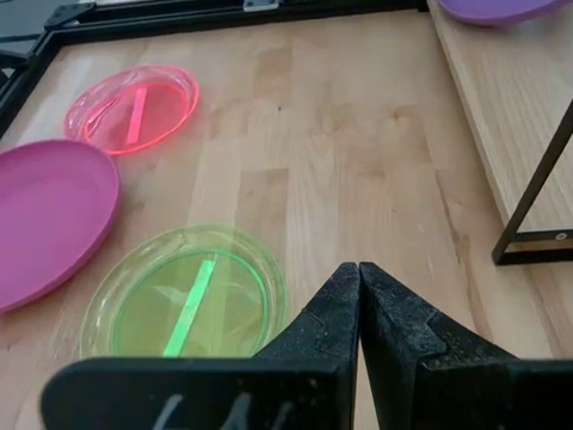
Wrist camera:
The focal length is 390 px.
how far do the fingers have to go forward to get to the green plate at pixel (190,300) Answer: 17.2 centimeters
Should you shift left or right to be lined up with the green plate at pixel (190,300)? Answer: Left
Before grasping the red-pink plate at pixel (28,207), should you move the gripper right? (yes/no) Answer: No
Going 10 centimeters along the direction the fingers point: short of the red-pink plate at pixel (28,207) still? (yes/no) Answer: Yes
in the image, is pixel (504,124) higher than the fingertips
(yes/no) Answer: Yes
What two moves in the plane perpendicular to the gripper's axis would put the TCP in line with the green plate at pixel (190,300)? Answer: Left: 11.8 centimeters, then down: 11.2 centimeters
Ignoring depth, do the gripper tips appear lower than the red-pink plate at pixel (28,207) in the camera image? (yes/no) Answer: Yes
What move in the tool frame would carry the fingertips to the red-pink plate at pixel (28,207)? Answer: Left: 30.4 centimeters, then down: 6.3 centimeters, then forward: 26.2 centimeters
